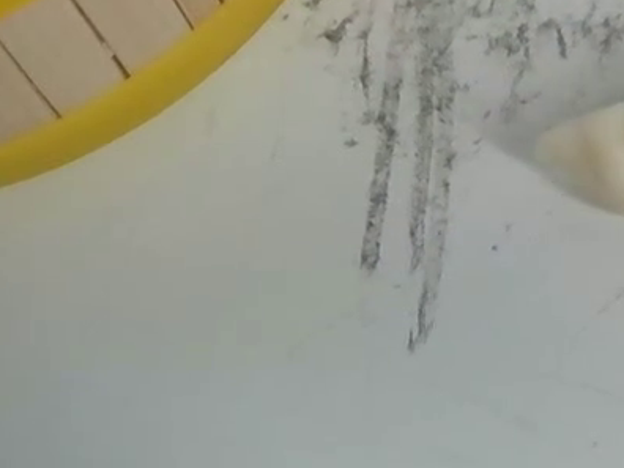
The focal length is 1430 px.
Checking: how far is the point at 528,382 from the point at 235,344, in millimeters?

67 mm

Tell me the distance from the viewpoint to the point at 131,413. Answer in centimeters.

31.8 cm

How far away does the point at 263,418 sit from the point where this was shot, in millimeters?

307 mm

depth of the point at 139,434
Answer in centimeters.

31.4 cm

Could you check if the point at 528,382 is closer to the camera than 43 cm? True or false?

True

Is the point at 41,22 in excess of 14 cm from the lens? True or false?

True

